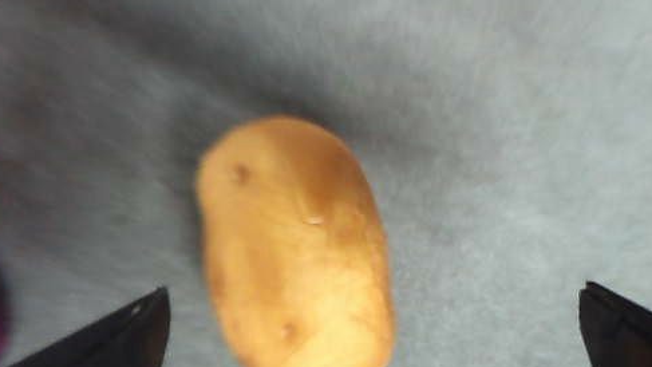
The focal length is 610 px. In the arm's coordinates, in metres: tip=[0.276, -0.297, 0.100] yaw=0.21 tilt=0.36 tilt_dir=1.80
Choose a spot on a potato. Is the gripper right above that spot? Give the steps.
Potato: pixel (297, 261)
Going straight down, the gripper lands at: (378, 271)
Error right in the picture ≈ -0.023 m
Error up in the picture ≈ 0.004 m
Picture right, in the arm's axes = (cos(yaw), sin(yaw)) = (cos(0.21), sin(0.21)) = (0.978, 0.208)
Picture up, in the arm's axes = (-sin(yaw), cos(yaw)) = (-0.208, 0.978)
Move = error right × picture right + error up × picture up = -0.023 × (0.978, 0.208) + 0.004 × (-0.208, 0.978) = (-0.023, -0.001) m
Goal = tip + move = (0.276, -0.297) + (-0.023, -0.001) = (0.253, -0.298) m
Distance to move = √((-0.023)² + (-0.001)²) = 0.023 m
Lined up (within 0.02 m)? 0.023 ≥ 0.02, so no
